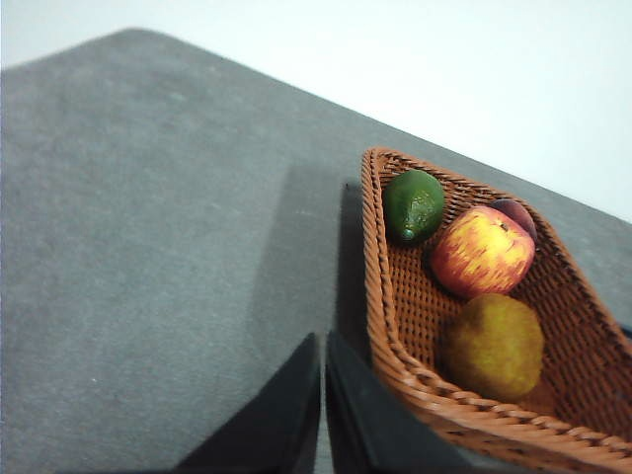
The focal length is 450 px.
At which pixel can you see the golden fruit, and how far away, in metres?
(493, 346), 0.262 metres

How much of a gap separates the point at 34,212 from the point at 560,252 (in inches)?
15.87

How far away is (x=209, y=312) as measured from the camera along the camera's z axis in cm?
27.0

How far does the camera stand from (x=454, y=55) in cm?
66.0

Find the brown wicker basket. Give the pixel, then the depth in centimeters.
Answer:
[380, 297], 24.5 centimeters

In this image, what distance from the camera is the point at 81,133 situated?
0.370m

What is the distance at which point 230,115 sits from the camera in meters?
0.518

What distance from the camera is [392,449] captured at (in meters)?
0.071

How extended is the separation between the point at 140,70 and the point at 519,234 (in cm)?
44.6

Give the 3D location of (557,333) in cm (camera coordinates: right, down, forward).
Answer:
(17.8, 7.3, 34.4)

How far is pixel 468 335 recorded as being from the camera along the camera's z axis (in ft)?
0.896

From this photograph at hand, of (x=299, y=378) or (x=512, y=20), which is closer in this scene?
(x=299, y=378)

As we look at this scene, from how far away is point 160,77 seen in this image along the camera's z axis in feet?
1.731

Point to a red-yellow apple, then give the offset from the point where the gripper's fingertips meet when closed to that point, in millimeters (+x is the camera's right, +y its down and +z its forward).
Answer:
(483,252), offset (116, -19, 207)

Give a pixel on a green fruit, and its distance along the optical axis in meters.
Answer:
(414,204), 0.371 meters

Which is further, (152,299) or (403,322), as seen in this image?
(403,322)

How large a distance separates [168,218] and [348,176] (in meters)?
0.233

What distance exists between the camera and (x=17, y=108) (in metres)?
0.365

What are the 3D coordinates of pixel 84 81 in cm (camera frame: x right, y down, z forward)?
(-23.7, -15.5, 44.8)

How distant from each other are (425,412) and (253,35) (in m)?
0.597

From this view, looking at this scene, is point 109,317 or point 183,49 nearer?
point 109,317
